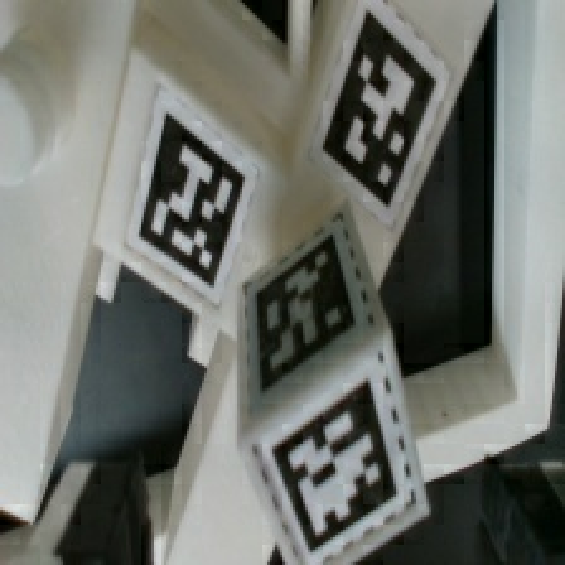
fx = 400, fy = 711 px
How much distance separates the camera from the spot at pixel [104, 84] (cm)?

9.2

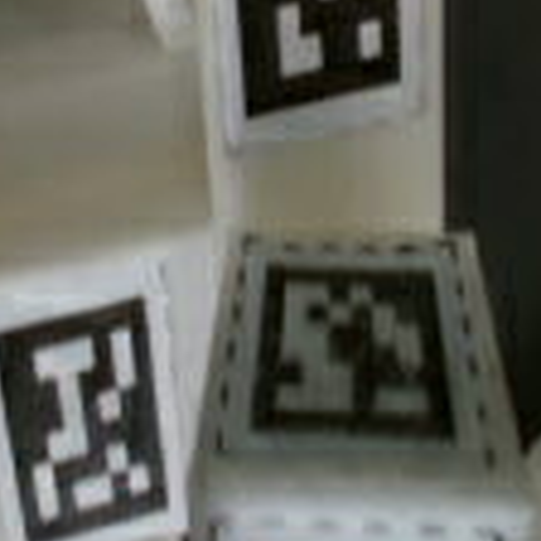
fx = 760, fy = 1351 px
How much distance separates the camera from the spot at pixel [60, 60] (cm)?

11.8

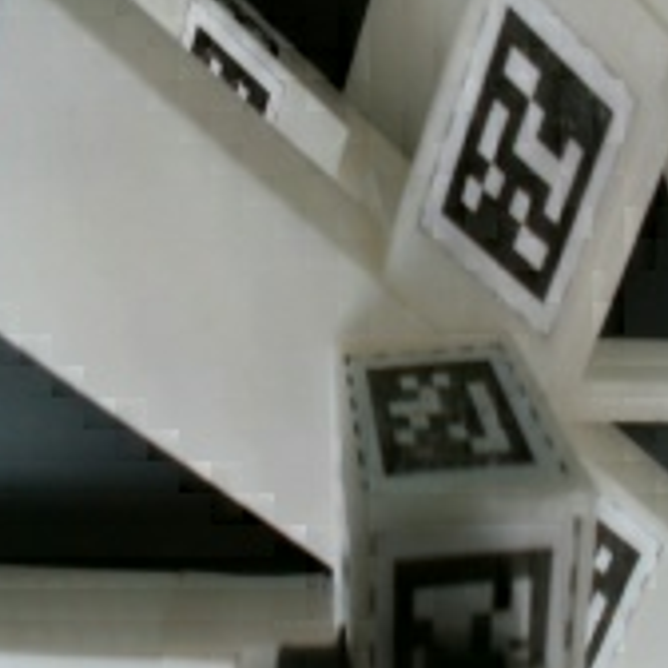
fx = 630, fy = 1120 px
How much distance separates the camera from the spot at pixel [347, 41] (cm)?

19.4

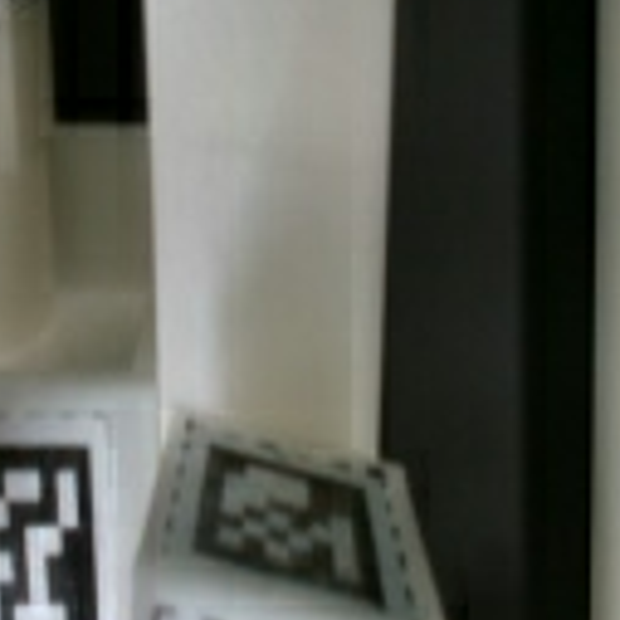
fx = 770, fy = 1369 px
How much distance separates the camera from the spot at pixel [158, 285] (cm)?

10.1

